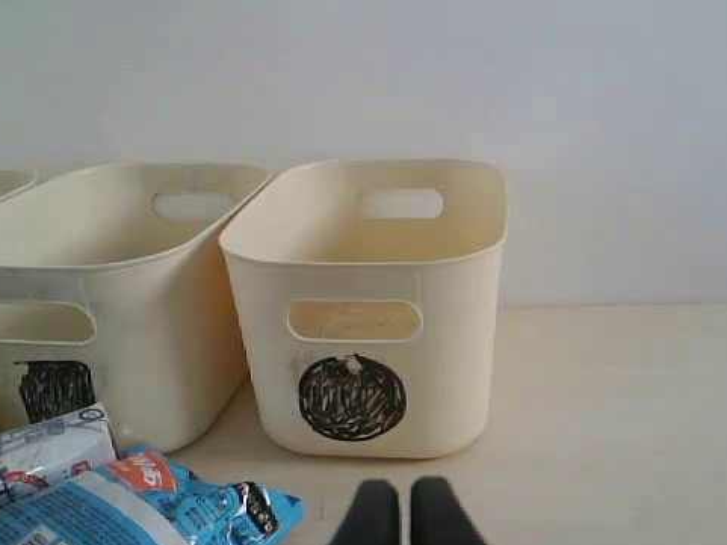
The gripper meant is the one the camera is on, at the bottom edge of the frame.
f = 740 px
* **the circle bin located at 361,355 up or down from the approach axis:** down
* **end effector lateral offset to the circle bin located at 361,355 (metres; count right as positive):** -0.024
